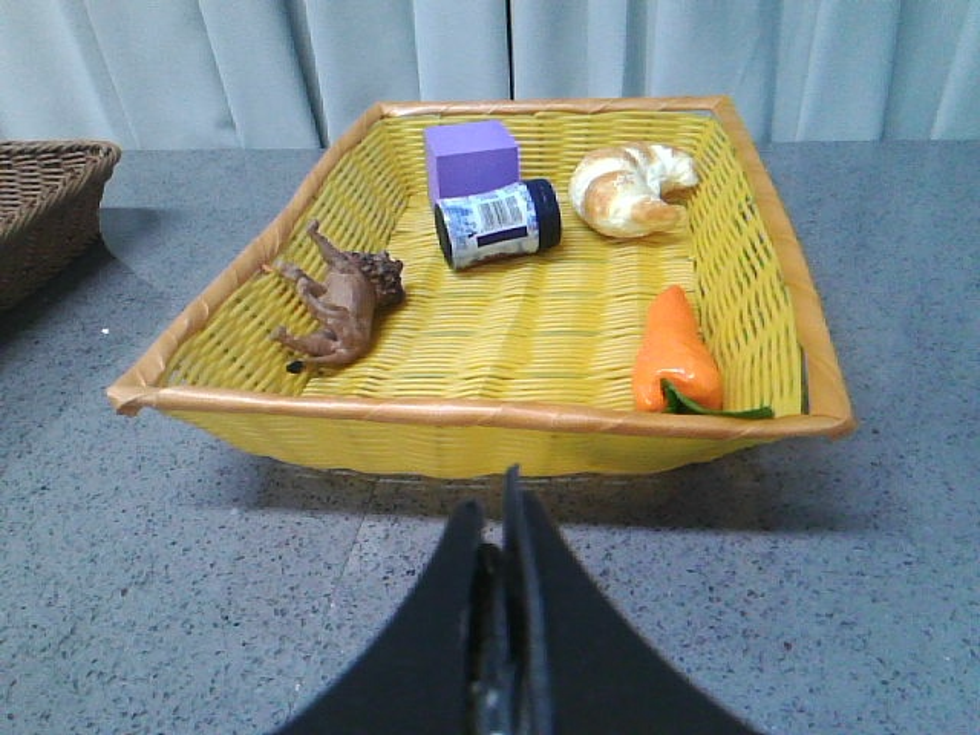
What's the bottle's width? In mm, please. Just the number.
44
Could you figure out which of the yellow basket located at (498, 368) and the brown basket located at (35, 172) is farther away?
brown basket
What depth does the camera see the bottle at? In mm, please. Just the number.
490
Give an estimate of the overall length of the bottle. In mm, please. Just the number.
82
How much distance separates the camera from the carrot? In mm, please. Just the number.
345
